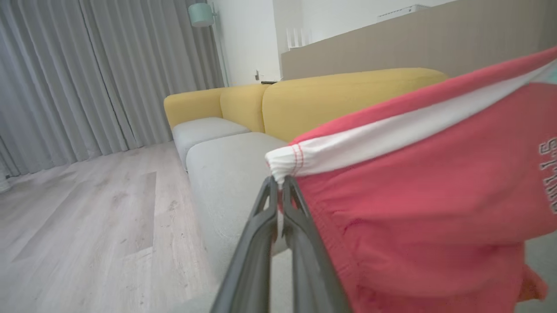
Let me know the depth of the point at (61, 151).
264.8 cm
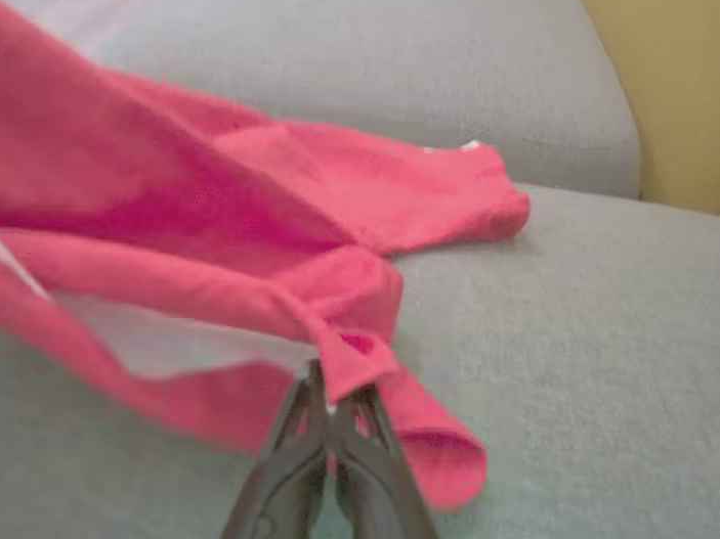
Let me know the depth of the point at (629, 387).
21.4 cm
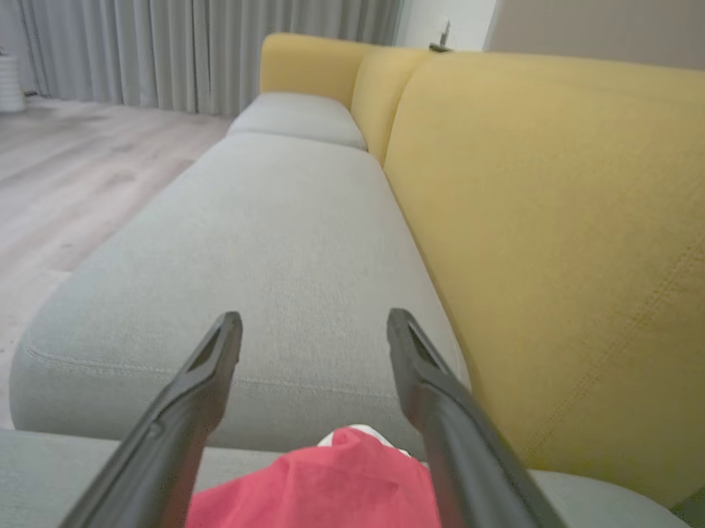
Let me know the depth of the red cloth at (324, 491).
21.6 cm
